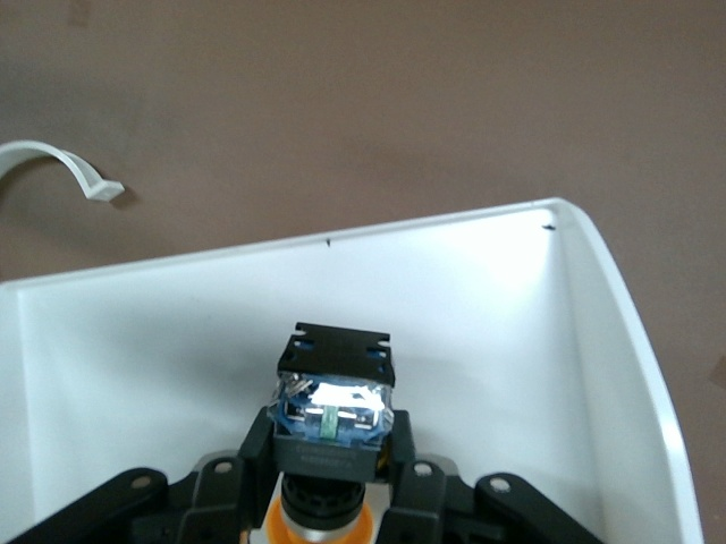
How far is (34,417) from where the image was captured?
0.230 meters

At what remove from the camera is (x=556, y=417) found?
15.5cm

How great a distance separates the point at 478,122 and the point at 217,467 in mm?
360

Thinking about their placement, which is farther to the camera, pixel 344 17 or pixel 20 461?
pixel 344 17

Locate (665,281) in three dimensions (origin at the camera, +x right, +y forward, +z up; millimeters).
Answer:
(253, 368, -7)

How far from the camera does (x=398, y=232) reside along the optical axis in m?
0.157

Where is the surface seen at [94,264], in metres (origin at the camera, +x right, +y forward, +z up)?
(-0.267, 0.430, 0.009)

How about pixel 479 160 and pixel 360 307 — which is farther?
pixel 479 160

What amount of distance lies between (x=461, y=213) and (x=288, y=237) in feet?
0.518

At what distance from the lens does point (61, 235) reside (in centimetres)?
43.6

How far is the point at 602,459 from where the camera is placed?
15.8 centimetres

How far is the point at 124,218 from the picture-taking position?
428mm

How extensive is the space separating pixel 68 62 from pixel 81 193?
135mm

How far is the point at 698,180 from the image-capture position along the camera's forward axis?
0.367 m

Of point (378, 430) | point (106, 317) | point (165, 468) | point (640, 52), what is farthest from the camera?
point (640, 52)

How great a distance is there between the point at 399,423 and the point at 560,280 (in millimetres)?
72

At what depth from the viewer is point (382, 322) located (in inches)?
6.25

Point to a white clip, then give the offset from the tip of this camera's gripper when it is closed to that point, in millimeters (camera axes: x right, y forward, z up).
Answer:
(102, 190), offset (-241, 252, 139)
